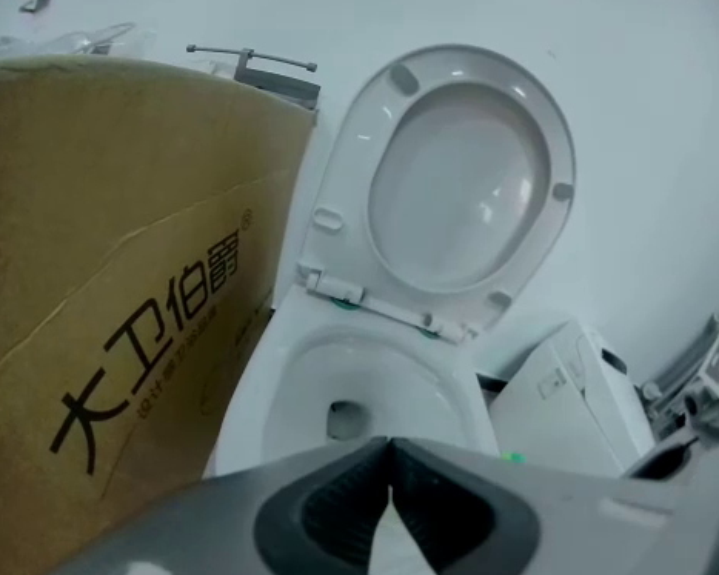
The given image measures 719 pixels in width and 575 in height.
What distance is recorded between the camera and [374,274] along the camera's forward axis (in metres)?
0.355

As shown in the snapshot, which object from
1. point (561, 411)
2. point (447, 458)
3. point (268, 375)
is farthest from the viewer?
point (561, 411)

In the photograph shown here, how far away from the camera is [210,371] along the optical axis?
1.162ft

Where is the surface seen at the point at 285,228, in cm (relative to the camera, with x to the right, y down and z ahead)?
(-18.4, -14.9, 57.4)

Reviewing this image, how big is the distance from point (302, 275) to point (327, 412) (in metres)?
0.259

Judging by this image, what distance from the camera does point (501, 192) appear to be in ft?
0.973

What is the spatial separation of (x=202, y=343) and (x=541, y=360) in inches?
37.44

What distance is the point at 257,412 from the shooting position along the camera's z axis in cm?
20.3

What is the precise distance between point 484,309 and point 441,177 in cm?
22.6

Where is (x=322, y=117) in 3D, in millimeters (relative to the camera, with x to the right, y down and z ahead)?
(-85, -371, 460)

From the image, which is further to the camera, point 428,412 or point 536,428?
point 536,428

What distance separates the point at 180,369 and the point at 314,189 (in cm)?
45.4

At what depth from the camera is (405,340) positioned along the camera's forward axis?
0.386 m

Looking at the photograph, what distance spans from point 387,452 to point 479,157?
353 millimetres

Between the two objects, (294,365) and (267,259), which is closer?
(294,365)

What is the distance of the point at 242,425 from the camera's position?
0.614 ft

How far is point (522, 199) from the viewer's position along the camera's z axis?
29.5 cm

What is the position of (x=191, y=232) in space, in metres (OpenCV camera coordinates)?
(-0.183, -0.064, 0.230)

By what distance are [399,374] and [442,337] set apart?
0.355ft

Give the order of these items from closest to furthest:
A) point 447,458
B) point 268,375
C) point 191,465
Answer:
point 447,458 → point 268,375 → point 191,465

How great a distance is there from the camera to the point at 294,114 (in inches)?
13.73

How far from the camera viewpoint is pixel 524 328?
0.697 metres

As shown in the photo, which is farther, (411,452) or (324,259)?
(324,259)
